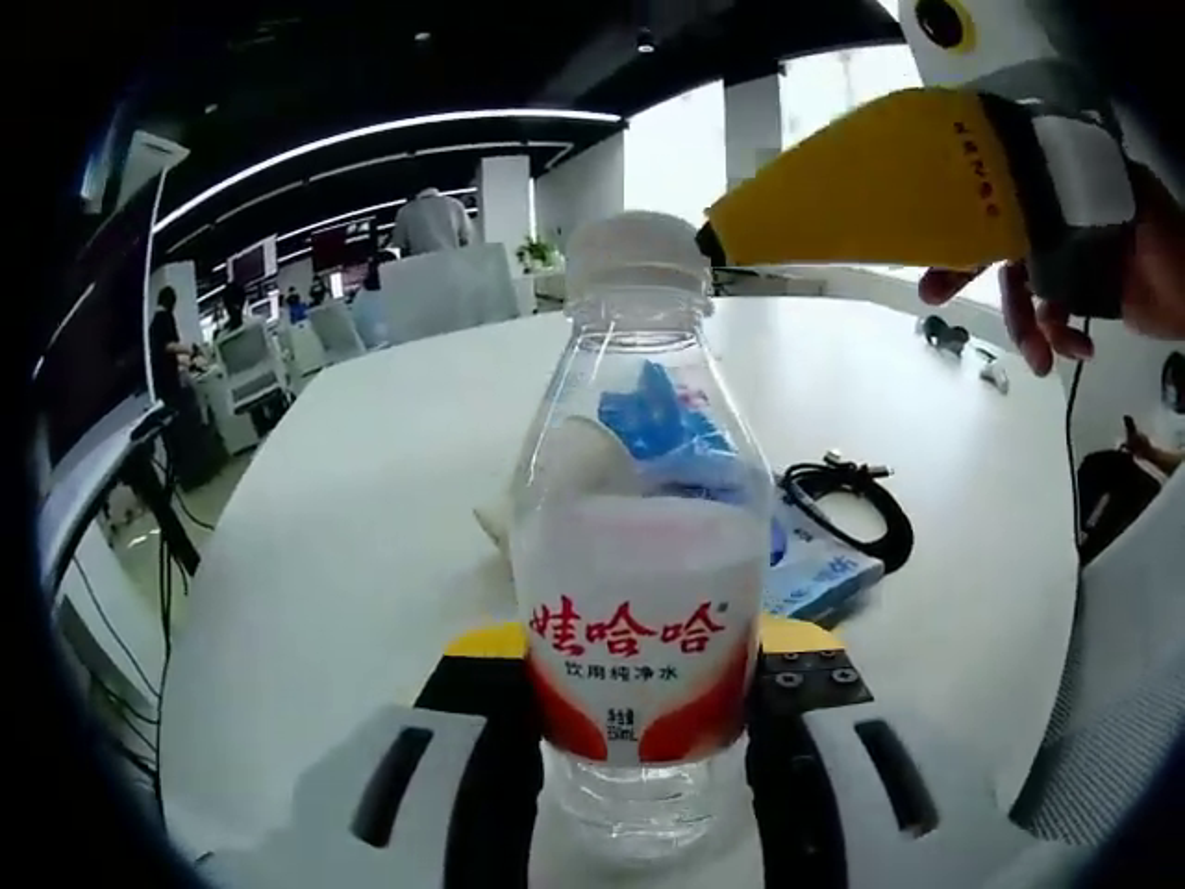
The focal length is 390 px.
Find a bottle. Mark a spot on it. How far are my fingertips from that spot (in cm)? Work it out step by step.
Where the fingertips would meet: at (623, 606), depth ≈ 12.4 cm
Bottle: at (639, 491), depth ≈ 6.9 cm
Forward = object depth - fingertip depth = 6.9 - 12.4 = -5.5 cm
Right of the fingertips ≈ 0.4 cm
Down from the fingertips ≈ -4.4 cm
Distance = √(forward² + right² + down²) = √((-5.5)² + 0.4² + (-4.4)²) = 7.1 cm
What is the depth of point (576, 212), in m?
4.812
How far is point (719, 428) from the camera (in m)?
0.077
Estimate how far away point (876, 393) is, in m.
0.478
